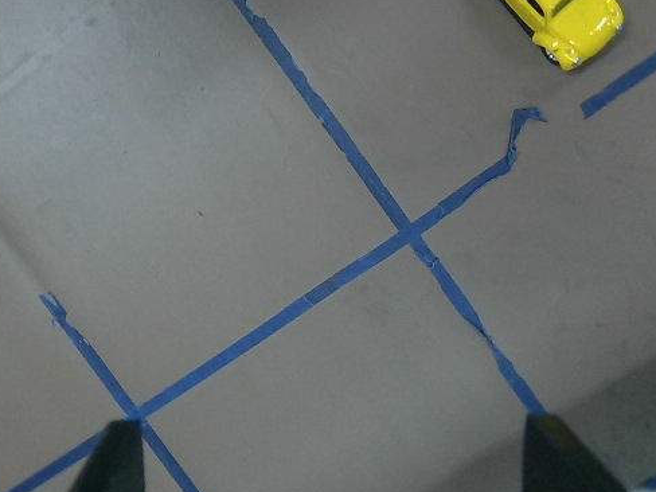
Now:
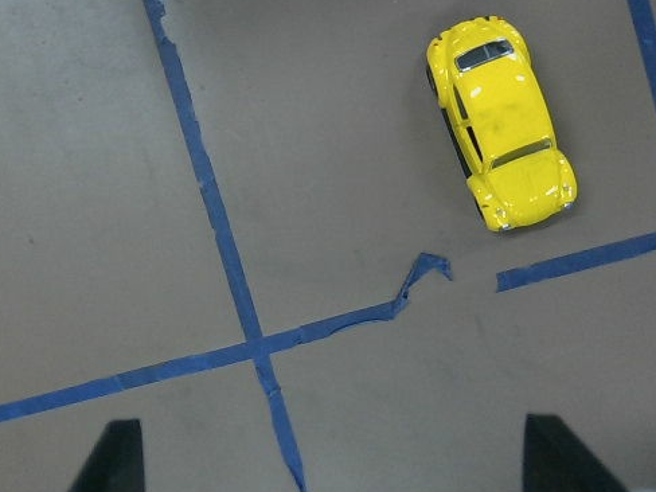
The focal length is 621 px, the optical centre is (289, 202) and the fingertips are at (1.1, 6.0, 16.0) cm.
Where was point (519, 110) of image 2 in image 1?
out of view
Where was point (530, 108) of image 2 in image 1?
out of view
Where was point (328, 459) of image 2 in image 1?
[496, 300]
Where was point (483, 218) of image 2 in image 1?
[556, 62]
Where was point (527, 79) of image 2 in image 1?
out of view
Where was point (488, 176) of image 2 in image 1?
[551, 25]
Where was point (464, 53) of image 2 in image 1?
out of view
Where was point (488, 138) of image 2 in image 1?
out of view
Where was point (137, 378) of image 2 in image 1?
[321, 292]
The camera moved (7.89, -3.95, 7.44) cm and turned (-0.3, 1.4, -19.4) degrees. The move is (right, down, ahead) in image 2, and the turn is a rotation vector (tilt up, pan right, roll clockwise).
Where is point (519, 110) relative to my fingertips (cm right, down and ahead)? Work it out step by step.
Match in image 1: out of view, so can't triangulate
Depth ≈ 28.9 cm
Right of the camera = (x - centre x) * depth / focal length = (519 - 289) * 28.9 / 621 = 10.7 cm
Down from the camera = (y - centre y) * depth / focal length = (110 - 202) * 28.9 / 621 = -4.3 cm
From the fingertips = (right, down, depth) - fingertips = (10.7, -4.3, 28.9) - (1.1, 6.0, 16.0) = (9.6, -10.3, 12.9) cm
If I closed now, would that point be between the fingertips? no
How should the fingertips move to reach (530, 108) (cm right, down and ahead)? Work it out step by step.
Match in image 1: out of view, so can't triangulate
Depth ≈ 28.9 cm
Right of the camera = (x - centre x) * depth / focal length = (530 - 289) * 28.9 / 621 = 11.2 cm
Down from the camera = (y - centre y) * depth / focal length = (108 - 202) * 28.9 / 621 = -4.4 cm
From the fingertips = (right, down, depth) - fingertips = (11.2, -4.4, 28.9) - (1.1, 6.0, 16.0) = (10.1, -10.4, 12.9) cm
If I closed now, would that point be between the fingertips? no
